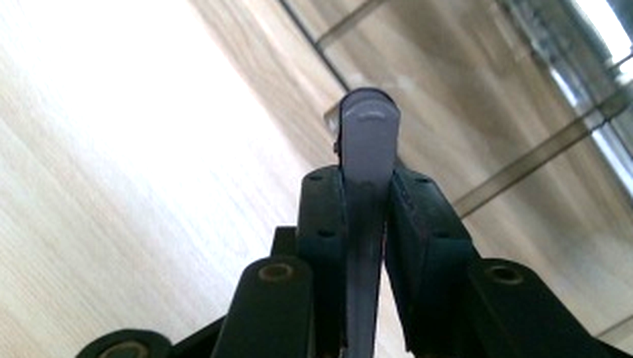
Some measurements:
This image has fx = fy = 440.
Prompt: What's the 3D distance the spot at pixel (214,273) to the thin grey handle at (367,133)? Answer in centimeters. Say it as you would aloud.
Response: thirteen centimetres

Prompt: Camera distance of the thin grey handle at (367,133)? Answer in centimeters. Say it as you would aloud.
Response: nine centimetres

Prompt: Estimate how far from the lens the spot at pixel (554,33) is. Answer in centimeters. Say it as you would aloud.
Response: eighteen centimetres

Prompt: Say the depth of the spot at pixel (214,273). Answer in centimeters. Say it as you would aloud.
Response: twenty centimetres

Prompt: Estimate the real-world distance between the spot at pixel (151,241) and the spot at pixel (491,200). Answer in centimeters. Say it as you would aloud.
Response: fifteen centimetres

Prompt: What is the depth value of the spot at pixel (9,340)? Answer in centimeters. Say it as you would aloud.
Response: twenty-one centimetres

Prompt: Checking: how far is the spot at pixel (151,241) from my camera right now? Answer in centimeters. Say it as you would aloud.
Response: twenty centimetres

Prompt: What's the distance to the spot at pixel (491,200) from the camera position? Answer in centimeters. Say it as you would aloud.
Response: nineteen centimetres

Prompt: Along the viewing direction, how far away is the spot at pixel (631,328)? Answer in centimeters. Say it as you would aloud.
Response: nineteen centimetres

